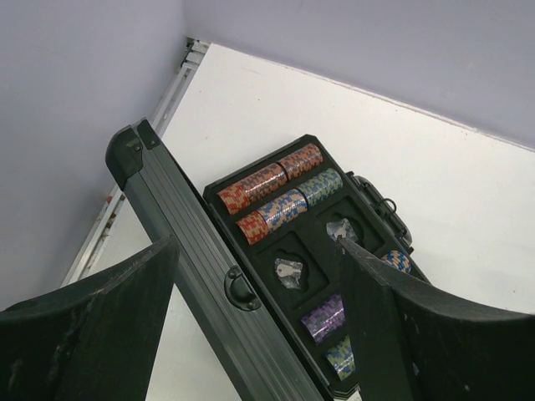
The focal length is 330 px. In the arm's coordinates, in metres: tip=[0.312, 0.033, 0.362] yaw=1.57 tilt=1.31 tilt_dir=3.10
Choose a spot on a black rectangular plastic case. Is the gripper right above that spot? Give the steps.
Black rectangular plastic case: at (244, 311)
Spot straight below the gripper: (241, 282)
Gap right in the image ≈ 0.004 m
Gap up in the image ≈ -0.018 m
Image right, in the arm's axes = (cos(yaw), sin(yaw)) = (cos(1.57), sin(1.57)) = (0.001, 1.000)
Image up, in the arm's axes = (-sin(yaw), cos(yaw)) = (-1.000, 0.001)
Move = gap right * image right + gap up * image up = 0.004 * (0.001, 1.000) + (-0.018) * (-1.000, 0.001) = (0.018, 0.004) m
Target = tip + move = (0.312, 0.033) + (0.018, 0.004) = (0.330, 0.037) m
Length of the move = sqrt(0.018^2 + 0.004^2) = 0.018 m
Lined up (within 0.02 m)? 0.018 < 0.02, so yes
